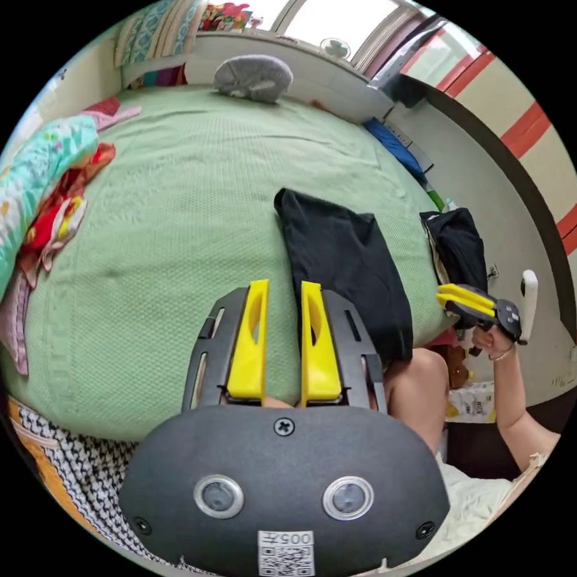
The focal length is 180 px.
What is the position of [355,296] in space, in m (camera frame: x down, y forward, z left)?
(0.016, 0.342, -0.136)

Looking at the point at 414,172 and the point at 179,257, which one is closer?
the point at 179,257

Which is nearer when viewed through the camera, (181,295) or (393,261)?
(181,295)

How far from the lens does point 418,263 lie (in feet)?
1.62

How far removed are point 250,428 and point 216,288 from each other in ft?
0.79

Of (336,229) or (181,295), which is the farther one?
(336,229)

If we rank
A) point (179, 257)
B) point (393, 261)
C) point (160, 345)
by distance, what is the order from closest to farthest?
point (160, 345) < point (179, 257) < point (393, 261)

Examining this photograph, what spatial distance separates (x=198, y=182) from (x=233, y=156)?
0.14 metres

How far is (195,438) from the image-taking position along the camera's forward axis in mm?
39

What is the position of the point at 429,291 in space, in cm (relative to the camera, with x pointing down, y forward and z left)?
(0.4, 47.0, -46.1)

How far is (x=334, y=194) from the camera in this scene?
45.1 centimetres

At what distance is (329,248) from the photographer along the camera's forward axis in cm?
36.6

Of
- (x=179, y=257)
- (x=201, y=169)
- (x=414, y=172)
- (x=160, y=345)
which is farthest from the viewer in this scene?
(x=414, y=172)

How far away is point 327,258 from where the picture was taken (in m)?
0.35

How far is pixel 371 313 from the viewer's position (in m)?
0.33

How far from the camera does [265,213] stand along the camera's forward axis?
13.22 inches

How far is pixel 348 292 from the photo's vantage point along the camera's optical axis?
0.34 meters

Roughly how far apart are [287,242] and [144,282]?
0.26 meters

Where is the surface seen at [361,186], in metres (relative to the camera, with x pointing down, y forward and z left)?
(-0.359, 0.534, -0.256)

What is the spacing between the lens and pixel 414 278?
456mm

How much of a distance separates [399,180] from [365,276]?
81.7cm

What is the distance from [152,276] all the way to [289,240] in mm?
244

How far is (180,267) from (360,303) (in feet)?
1.10
